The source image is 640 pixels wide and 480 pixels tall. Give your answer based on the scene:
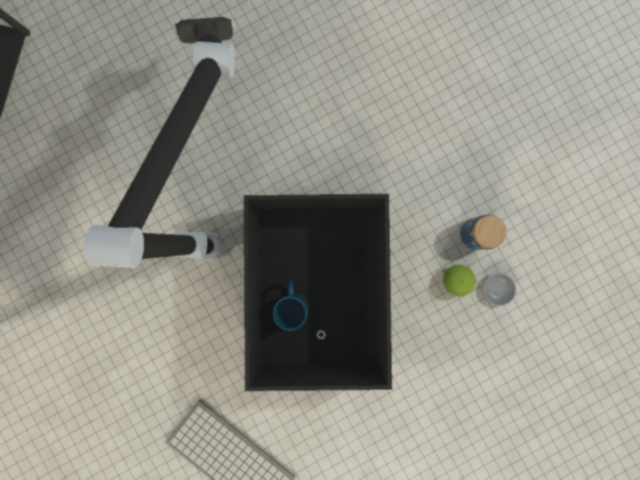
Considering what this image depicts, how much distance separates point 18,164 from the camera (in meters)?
1.274

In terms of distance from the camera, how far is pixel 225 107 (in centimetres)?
127.4

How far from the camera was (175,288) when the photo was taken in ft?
4.138

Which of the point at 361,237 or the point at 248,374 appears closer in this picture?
the point at 248,374

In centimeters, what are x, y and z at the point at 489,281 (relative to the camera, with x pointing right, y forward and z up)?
(41.6, 124.8, -10.2)

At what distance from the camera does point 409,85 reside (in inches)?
50.09

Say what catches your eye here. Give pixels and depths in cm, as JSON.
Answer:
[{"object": "mug", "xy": [290, 310], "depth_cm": 125.0}, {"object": "keyboard", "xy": [222, 448], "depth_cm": 123.1}]

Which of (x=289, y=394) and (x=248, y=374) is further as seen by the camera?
(x=289, y=394)

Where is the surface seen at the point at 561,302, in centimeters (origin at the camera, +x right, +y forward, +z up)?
(59.4, 125.2, -15.4)

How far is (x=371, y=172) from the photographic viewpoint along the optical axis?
4.154 feet

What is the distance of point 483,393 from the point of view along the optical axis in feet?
4.090

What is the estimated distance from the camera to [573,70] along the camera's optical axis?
1270 millimetres

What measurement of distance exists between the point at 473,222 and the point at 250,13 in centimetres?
75.7

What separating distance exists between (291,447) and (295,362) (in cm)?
20.8

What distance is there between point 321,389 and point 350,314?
0.261 meters

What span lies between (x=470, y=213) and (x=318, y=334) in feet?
1.574

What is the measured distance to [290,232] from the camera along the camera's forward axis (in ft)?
4.134
